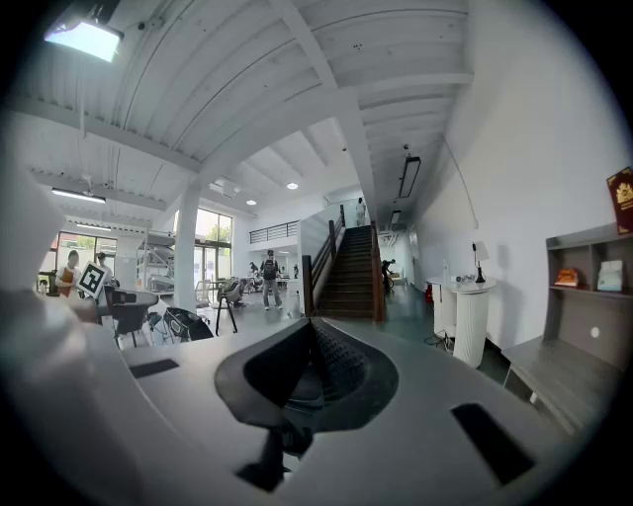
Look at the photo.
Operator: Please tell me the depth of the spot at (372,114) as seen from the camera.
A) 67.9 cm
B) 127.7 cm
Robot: B)
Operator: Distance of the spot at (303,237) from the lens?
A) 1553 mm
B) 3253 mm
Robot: B)
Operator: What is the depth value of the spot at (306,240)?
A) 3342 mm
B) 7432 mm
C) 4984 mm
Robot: A)
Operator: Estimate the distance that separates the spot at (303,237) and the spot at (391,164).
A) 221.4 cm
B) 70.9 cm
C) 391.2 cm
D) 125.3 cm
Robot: A)
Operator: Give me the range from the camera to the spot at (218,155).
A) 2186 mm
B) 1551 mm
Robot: B)
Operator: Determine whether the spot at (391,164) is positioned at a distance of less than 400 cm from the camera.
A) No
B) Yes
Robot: B)
